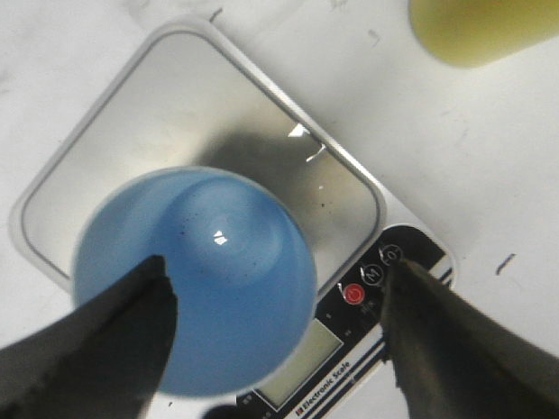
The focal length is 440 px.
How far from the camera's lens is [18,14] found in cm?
23.7

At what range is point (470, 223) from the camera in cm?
24.8

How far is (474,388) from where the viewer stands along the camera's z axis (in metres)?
0.077

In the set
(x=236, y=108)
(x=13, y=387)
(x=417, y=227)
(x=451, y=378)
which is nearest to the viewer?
(x=13, y=387)

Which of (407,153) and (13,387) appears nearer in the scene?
(13,387)

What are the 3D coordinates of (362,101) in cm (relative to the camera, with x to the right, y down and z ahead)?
(4.6, -5.9, 24.0)

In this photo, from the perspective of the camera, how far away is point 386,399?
0.264 metres

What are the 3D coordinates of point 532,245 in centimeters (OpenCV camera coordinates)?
(14.1, 2.0, 24.9)

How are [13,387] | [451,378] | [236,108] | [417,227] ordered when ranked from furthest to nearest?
1. [417,227]
2. [236,108]
3. [451,378]
4. [13,387]

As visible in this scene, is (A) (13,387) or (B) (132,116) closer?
(A) (13,387)

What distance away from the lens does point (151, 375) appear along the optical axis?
105 millimetres

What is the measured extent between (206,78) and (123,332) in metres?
0.146

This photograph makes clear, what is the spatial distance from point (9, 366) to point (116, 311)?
0.022 metres

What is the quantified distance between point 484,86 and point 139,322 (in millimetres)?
218

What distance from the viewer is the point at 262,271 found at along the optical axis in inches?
8.61

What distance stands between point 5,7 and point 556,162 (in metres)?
0.311

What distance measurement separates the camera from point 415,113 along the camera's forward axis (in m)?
0.240

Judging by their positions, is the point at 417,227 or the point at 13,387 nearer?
the point at 13,387

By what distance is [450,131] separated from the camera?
241mm

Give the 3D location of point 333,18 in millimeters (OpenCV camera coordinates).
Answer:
(29, -103, 234)

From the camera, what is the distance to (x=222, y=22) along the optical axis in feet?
0.774

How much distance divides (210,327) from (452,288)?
129 millimetres

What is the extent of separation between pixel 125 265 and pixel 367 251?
0.406 feet
